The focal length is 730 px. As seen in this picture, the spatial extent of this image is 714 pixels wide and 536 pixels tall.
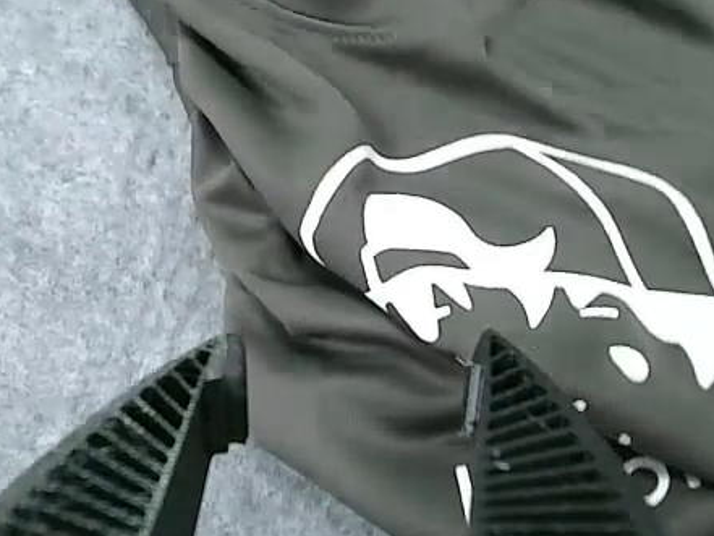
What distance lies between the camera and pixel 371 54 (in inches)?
8.99

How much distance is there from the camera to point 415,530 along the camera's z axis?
19.2 cm

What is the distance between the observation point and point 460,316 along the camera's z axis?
0.197m

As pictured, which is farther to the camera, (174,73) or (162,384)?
(174,73)

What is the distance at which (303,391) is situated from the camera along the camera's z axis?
20.0cm

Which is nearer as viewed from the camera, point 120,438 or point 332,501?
point 120,438

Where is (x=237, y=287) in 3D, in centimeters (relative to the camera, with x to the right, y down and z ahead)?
(-3.5, 0.6, 21.1)

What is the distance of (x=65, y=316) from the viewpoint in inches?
8.74

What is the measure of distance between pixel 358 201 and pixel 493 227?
1.49 inches

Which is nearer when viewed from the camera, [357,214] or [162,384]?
[162,384]

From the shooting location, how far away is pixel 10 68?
242 mm

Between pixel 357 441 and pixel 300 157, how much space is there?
80 millimetres

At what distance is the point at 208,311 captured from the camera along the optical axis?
22.4 centimetres

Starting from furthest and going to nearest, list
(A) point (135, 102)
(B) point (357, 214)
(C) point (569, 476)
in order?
1. (A) point (135, 102)
2. (B) point (357, 214)
3. (C) point (569, 476)

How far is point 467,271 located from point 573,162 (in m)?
0.049

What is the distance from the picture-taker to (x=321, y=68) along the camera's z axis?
0.226m

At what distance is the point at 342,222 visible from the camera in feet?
0.668

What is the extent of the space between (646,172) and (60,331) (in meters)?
0.180

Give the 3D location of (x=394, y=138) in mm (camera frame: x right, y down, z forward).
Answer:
(11, -39, 221)

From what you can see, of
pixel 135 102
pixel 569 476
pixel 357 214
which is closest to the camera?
pixel 569 476

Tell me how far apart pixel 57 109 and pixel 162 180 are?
46 mm

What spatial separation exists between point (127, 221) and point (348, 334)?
0.274 feet

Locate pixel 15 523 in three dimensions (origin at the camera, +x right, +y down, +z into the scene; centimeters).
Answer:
(-3.9, 2.9, 8.2)
